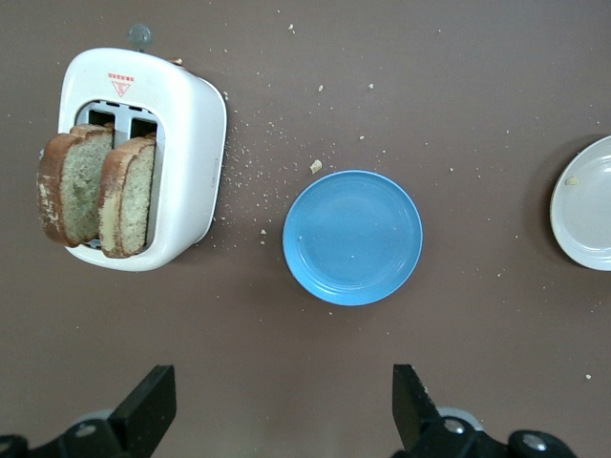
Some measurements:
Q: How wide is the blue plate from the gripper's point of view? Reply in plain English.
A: Probably around 19.8 centimeters.
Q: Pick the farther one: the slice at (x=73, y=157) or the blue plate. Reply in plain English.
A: The blue plate, it's more distant.
